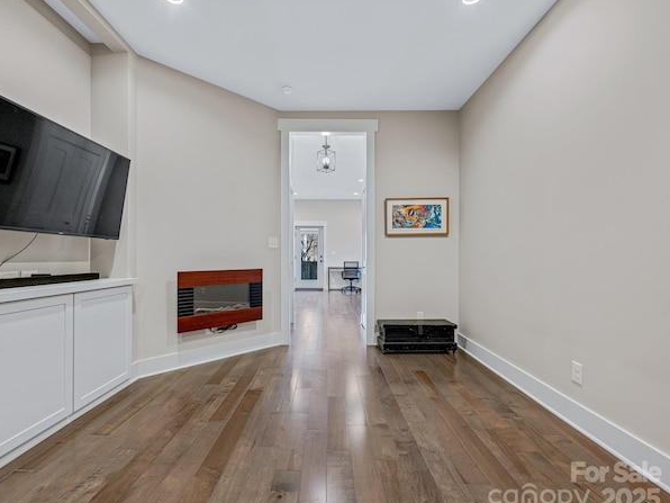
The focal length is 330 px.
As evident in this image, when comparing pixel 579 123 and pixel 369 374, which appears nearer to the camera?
pixel 579 123

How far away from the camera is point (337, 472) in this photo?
1.59 metres

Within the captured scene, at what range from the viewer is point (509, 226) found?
288 centimetres

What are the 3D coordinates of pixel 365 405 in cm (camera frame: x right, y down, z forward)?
(21, 109, 232)

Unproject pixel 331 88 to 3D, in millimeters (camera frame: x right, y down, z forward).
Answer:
(-46, -1662, 3421)

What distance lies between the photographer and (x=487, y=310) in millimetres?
3278

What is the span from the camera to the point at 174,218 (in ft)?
10.2

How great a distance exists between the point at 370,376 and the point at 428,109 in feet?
10.1

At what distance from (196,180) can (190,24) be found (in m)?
1.29

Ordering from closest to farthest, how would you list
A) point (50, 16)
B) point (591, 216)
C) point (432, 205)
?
point (591, 216) < point (50, 16) < point (432, 205)

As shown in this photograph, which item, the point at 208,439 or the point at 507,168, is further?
the point at 507,168

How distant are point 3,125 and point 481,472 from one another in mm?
2925

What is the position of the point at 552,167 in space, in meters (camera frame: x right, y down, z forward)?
(1.50, -0.58, 2.34)

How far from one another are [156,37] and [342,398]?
3.17m

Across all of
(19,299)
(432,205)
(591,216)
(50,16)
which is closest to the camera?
(19,299)

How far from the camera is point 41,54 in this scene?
2.27 meters

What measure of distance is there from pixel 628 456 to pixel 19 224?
348cm

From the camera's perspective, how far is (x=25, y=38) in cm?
216

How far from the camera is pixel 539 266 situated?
248 cm

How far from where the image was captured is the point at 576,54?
2.12 metres

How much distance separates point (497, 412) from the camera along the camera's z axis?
7.36 ft

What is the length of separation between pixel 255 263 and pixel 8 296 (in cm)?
221
